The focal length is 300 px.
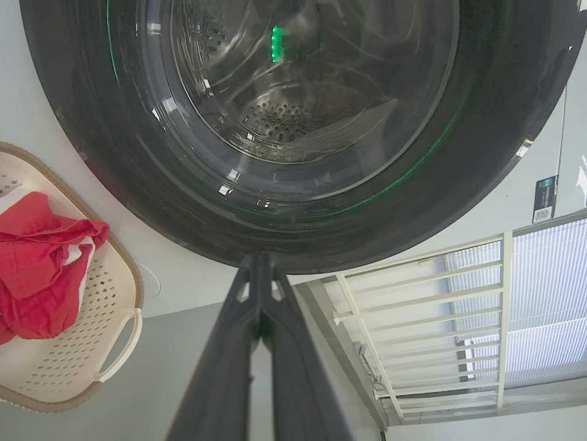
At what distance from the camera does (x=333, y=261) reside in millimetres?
407

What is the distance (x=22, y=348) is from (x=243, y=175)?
1.266 ft

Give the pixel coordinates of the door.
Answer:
[480,152]

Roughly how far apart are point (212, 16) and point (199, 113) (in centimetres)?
10.5

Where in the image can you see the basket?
(118, 331)

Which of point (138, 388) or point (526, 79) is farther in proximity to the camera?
point (138, 388)

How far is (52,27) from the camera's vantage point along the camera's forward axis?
265 mm

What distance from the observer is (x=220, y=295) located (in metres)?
0.495

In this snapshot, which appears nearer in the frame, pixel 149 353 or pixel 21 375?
pixel 21 375

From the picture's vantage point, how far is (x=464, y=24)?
29.0 cm

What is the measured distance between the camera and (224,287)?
19.07 inches

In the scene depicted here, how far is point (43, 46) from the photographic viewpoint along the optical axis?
0.268m

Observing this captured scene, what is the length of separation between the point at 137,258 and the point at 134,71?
0.286 metres

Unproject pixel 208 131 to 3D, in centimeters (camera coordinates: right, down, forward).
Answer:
(-11.1, -11.7, 38.5)

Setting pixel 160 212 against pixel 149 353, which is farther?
pixel 149 353

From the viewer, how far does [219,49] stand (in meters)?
0.338

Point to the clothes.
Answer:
[9, 269]

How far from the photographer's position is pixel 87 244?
1.143 feet

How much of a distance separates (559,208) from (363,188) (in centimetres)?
22.3

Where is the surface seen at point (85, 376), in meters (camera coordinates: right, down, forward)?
(-0.280, 0.212, 0.359)
